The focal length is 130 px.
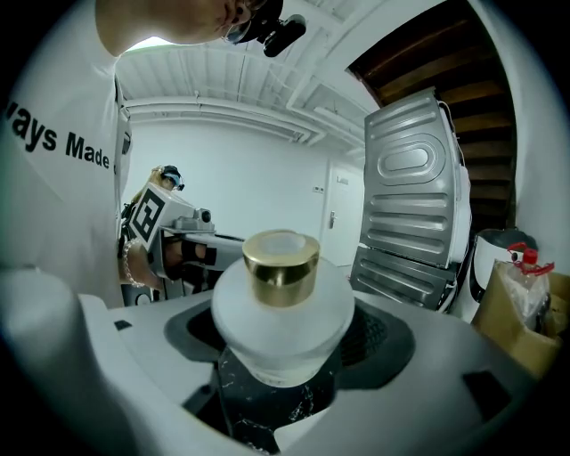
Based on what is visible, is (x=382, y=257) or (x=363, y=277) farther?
(x=363, y=277)

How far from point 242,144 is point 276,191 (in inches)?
32.51

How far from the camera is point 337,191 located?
2348mm

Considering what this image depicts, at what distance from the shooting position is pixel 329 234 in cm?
239.7

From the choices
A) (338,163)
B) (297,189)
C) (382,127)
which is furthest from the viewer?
(338,163)

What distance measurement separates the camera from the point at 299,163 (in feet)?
6.626

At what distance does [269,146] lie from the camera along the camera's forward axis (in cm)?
181.0

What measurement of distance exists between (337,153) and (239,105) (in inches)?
73.00

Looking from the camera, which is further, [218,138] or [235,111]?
[218,138]

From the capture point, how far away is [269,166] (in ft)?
6.070

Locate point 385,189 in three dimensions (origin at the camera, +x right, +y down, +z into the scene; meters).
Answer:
(0.517, -0.188, 0.598)

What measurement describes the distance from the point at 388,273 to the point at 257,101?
7.735 ft

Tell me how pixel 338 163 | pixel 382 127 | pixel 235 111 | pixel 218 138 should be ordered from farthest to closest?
1. pixel 338 163
2. pixel 218 138
3. pixel 235 111
4. pixel 382 127

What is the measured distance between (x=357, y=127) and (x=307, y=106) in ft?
2.430

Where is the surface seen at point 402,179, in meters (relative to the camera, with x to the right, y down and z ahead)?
(0.557, -0.220, 0.511)

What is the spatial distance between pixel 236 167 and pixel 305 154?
1101mm

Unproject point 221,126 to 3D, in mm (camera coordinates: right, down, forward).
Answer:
(-884, -1373, 1518)

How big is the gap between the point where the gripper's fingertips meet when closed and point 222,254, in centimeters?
6.9

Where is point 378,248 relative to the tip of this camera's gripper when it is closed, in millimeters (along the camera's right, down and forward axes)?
(497, 70, 516)

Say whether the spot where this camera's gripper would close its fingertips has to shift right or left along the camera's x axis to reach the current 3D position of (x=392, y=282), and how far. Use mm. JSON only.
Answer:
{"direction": "right", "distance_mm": 526}

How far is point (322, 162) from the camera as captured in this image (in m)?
2.170

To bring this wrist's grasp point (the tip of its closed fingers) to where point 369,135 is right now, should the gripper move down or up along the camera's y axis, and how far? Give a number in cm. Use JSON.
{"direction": "up", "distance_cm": 59.8}

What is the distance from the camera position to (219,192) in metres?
1.649

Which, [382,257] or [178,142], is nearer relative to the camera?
[382,257]

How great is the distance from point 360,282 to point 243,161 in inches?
73.73

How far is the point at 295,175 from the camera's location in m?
2.015

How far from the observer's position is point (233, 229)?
5.827 feet
